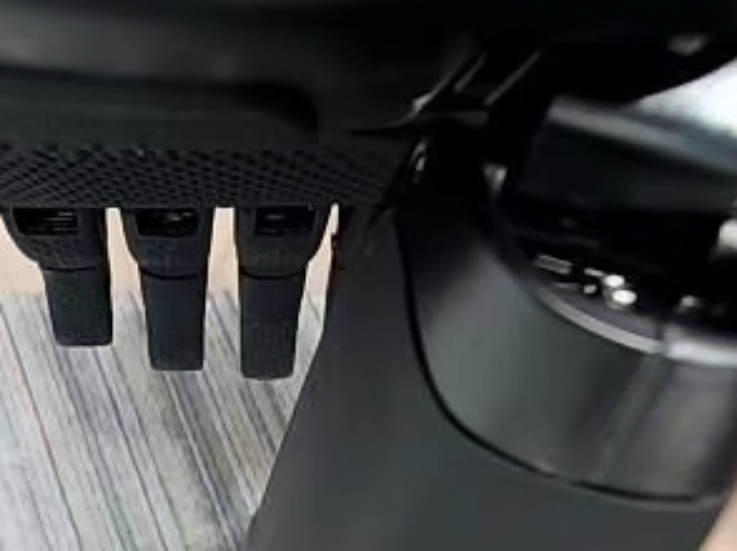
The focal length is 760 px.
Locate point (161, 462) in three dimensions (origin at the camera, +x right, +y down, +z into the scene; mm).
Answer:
(-167, 152, 591)

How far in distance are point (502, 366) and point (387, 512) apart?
0.044 feet

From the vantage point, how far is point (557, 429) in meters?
0.053

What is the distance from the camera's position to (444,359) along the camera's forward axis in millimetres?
52

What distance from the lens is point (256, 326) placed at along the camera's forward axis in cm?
17.4

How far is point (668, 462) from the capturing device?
5.5cm

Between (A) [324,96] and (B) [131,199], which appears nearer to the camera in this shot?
(A) [324,96]

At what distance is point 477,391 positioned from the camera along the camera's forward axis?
0.170 ft

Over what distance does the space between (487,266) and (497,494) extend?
0.016m

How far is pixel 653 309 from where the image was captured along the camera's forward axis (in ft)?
0.181

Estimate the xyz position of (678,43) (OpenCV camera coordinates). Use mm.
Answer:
(22, -16, 61)

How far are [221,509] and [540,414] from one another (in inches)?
22.82

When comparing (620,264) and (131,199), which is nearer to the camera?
(620,264)

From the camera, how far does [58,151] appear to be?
71 millimetres

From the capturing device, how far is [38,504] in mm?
554

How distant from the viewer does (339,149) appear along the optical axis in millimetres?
72

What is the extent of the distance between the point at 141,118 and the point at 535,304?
3.3cm

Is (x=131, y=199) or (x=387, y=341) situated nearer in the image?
(x=387, y=341)

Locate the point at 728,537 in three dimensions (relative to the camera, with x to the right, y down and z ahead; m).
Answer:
(0.257, 0.192, 0.592)
